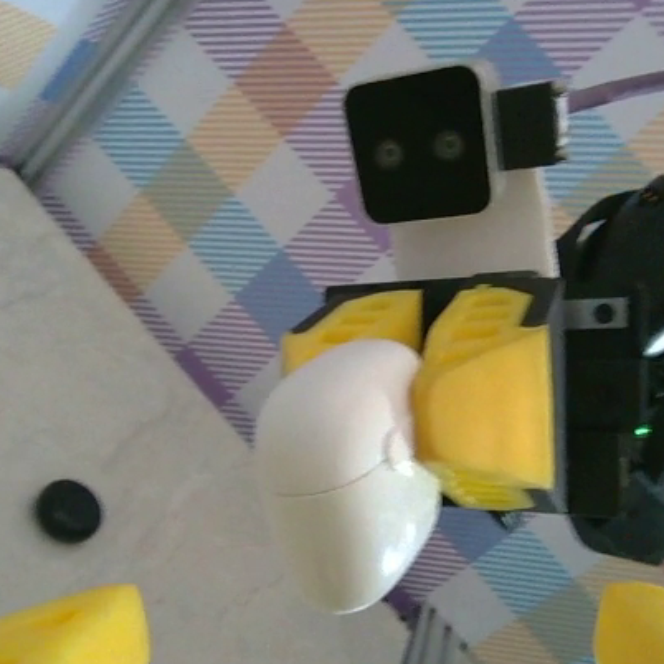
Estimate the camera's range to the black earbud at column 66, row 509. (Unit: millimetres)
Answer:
Its depth is about 460 mm.
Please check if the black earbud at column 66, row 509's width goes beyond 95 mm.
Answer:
No
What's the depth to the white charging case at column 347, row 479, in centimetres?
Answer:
10.1 cm, roughly.
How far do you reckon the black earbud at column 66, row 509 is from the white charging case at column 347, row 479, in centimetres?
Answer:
Around 42.3 cm.
